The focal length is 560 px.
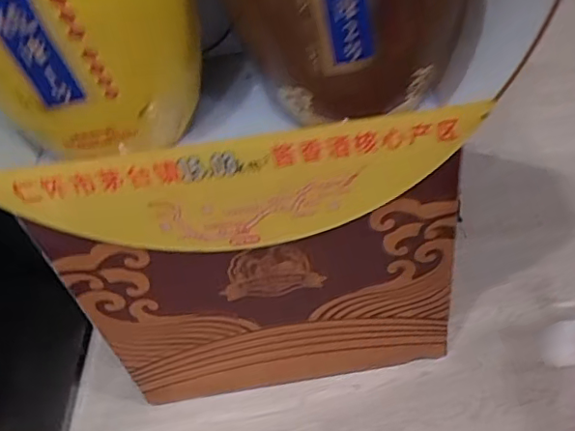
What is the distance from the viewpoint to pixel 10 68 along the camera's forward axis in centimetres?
58.1

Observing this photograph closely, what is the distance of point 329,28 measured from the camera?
1.794 feet

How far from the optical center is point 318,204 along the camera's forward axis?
0.717 meters

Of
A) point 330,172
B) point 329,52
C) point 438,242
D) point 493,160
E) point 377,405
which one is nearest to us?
point 329,52

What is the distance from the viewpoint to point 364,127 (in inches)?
25.29

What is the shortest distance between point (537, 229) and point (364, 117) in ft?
2.537

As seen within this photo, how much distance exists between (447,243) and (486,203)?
53.6 centimetres

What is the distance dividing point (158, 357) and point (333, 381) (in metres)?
0.313

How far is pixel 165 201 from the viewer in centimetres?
70.1

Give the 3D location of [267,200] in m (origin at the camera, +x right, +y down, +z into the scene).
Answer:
(-0.024, -0.019, 0.709)

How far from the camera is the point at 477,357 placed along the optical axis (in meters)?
0.996

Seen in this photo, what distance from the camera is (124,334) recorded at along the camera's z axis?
2.975ft

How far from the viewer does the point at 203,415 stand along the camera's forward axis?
102.7 cm

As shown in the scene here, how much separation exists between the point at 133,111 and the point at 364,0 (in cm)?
29.5

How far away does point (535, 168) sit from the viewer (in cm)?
130.0

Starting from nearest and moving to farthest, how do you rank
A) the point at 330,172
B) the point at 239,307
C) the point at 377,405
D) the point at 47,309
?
the point at 330,172 → the point at 239,307 → the point at 377,405 → the point at 47,309

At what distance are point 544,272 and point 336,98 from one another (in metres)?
0.723

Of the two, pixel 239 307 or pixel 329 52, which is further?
pixel 239 307

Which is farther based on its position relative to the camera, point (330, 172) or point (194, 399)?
point (194, 399)

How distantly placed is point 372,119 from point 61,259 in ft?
1.472

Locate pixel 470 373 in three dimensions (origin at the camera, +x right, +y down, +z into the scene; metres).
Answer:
(0.331, 0.287, 0.981)

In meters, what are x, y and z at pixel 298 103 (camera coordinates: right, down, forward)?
(0.014, -0.131, 0.659)
